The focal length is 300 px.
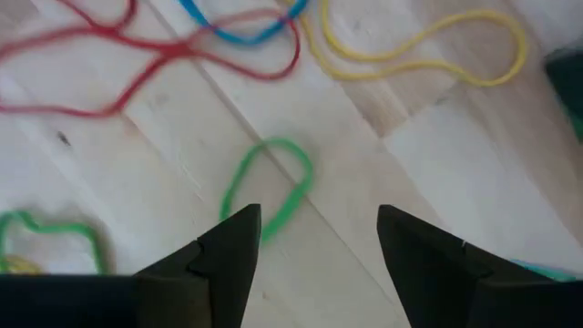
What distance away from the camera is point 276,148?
0.141 metres

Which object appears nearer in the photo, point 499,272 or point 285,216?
point 499,272

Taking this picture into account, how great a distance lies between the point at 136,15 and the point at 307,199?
0.118 metres

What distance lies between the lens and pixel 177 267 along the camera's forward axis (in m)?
0.063

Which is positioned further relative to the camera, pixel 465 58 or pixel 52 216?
pixel 52 216

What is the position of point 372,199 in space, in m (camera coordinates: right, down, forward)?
(0.038, 0.015, 0.142)

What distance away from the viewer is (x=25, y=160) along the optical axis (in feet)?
0.491

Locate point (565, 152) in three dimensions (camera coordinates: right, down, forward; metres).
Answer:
(0.124, -0.007, 0.134)

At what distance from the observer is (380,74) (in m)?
0.133

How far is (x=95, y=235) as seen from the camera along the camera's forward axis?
15.3 cm

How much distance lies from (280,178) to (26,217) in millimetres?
136

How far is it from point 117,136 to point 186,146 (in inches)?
1.37

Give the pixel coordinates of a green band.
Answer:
(270,186)

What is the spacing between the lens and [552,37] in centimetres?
12.7

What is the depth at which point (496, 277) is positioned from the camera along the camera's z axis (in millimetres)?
57

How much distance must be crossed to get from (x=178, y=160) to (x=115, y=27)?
0.068m

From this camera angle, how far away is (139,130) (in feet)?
0.472

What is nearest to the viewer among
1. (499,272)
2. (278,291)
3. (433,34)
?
(499,272)
